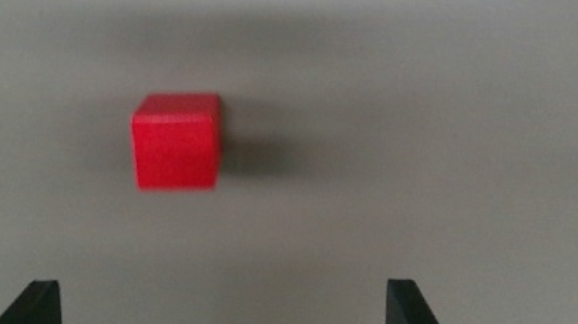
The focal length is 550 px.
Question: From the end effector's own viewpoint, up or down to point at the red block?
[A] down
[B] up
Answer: [B]

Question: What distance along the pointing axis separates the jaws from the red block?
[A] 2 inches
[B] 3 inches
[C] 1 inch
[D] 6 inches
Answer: [D]

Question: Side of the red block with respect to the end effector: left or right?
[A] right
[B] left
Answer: [B]

